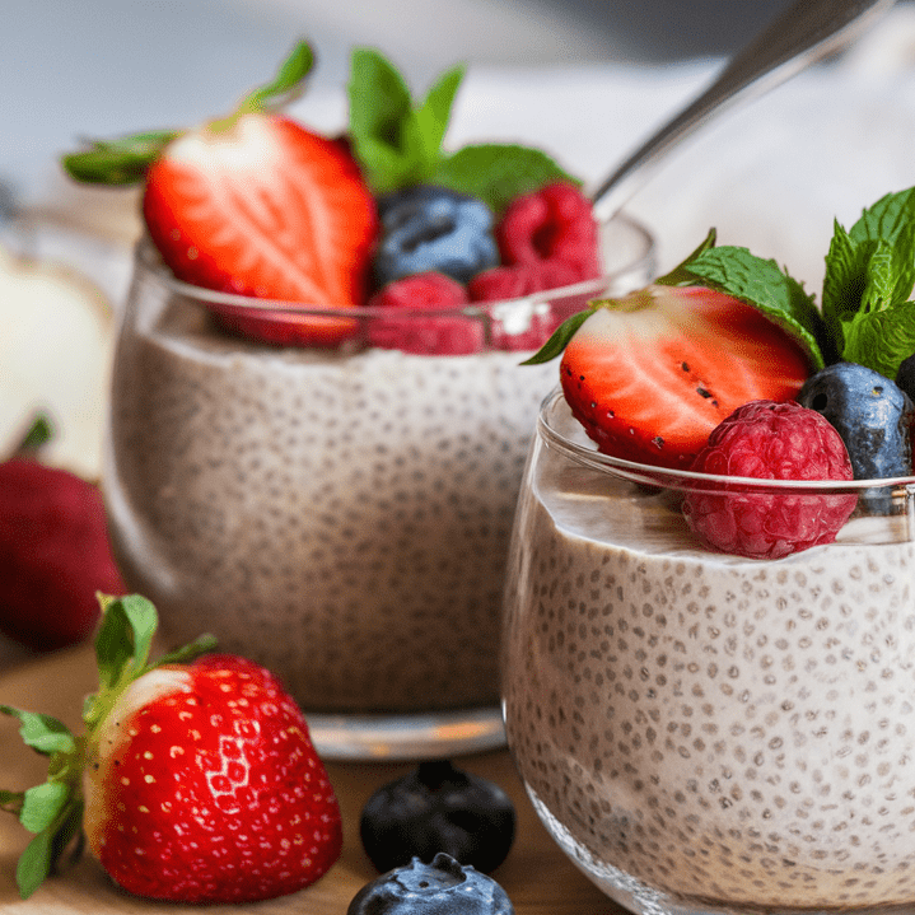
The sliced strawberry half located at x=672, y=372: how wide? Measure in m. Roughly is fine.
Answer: It measures about 0.03 m.
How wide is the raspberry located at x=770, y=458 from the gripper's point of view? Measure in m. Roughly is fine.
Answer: About 0.02 m.
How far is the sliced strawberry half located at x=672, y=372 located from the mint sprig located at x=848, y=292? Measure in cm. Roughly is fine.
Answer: Roughly 3 cm in a straight line.
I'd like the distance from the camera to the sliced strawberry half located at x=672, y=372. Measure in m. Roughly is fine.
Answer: 0.30 m.
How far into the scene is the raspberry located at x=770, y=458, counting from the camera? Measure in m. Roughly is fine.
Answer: The raspberry located at x=770, y=458 sits about 0.28 m away.
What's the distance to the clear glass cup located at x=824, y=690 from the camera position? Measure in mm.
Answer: The depth is 288 mm.
